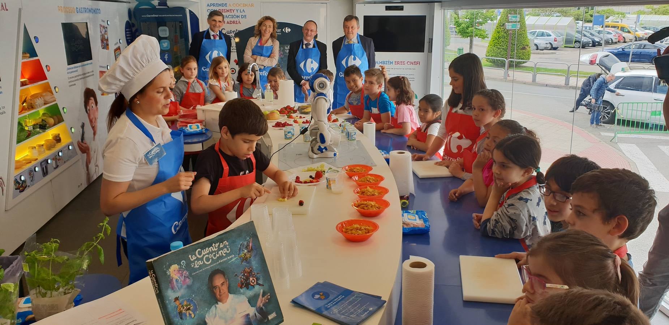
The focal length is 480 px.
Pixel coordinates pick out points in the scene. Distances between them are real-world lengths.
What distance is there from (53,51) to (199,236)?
236 cm

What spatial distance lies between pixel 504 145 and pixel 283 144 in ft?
5.78

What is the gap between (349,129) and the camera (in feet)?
12.1

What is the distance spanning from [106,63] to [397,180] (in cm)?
489

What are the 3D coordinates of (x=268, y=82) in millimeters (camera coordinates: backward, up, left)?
(-6074, 1016, 835)

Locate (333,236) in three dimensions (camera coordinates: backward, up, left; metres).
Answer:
(-2.02, -0.31, 0.01)

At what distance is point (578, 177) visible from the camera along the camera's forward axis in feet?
6.24

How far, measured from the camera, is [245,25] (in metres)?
8.31

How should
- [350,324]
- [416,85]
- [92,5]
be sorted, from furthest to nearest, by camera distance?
[416,85], [92,5], [350,324]

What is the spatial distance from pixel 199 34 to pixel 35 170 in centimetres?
349

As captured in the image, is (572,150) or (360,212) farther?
(572,150)

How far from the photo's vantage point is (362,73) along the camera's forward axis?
661cm

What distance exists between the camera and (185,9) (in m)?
7.88

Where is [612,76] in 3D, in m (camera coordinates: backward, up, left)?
(-3.83, 0.69, -2.22)

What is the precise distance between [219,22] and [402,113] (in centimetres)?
362

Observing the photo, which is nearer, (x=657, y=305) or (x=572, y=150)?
(x=657, y=305)

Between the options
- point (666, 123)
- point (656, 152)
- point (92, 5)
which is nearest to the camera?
point (666, 123)

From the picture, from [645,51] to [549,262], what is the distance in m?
2.84

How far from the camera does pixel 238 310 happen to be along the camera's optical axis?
4.30 ft

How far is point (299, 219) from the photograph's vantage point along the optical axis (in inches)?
86.4

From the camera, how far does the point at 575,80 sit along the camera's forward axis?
4.27m

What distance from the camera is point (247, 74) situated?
19.4 ft
